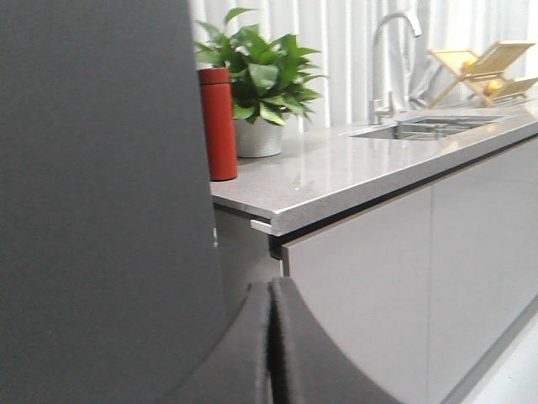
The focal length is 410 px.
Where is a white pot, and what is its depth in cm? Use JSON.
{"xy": [258, 139], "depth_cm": 111.7}
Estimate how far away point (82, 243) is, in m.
0.46
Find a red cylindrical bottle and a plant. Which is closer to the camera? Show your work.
Red cylindrical bottle: at (215, 87), depth ≈ 82.8 cm
Plant: at (270, 76), depth ≈ 99.7 cm
Depths: 82.8 < 99.7
Answer: red cylindrical bottle
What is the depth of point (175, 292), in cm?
55.5
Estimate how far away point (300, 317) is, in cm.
9.0
